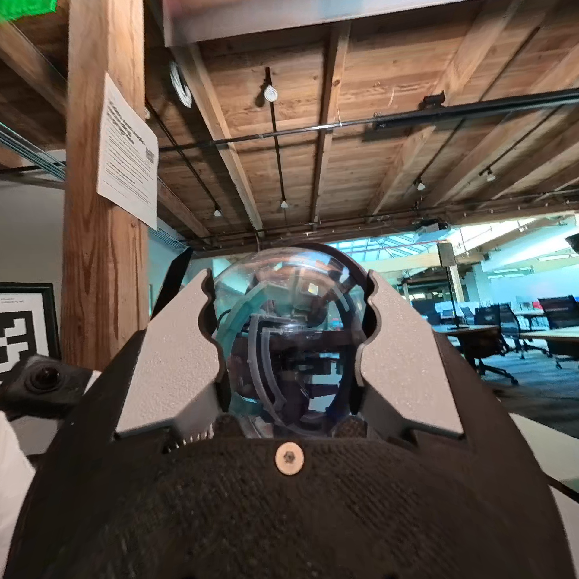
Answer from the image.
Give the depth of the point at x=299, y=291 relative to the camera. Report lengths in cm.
approx. 13.9 cm

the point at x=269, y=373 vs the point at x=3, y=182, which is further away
the point at x=3, y=182

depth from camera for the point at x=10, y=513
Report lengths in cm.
approx. 25.2 cm

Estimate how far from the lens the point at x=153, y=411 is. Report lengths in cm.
approx. 6.2 cm

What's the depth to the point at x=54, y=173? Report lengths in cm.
approx. 253.2 cm

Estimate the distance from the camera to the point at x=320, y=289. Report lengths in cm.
approx. 13.9 cm

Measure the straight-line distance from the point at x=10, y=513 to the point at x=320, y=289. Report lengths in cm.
approx. 40.2 cm

